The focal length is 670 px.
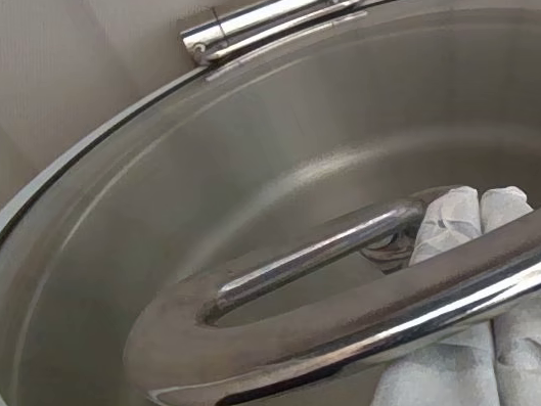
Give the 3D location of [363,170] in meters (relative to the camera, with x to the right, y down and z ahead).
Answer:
(0.056, -0.020, 0.400)

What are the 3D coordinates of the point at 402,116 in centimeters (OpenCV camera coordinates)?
(7.7, -5.1, 38.9)

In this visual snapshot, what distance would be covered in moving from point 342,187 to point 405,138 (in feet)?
0.156

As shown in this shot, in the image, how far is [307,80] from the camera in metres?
0.396

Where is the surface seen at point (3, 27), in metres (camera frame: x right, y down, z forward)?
(-0.140, -0.094, 0.411)

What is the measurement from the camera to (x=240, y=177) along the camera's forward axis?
0.388 meters

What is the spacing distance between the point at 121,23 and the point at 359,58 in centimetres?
14.3

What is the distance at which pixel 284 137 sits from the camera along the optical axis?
0.397 m

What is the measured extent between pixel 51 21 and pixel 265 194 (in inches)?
6.02

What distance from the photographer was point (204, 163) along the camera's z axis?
0.377 metres

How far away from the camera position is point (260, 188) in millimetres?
392

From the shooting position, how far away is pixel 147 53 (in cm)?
44.1

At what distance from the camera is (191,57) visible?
451 millimetres

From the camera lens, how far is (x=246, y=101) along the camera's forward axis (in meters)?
0.389

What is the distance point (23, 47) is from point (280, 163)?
0.156 meters

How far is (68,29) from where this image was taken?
422 millimetres
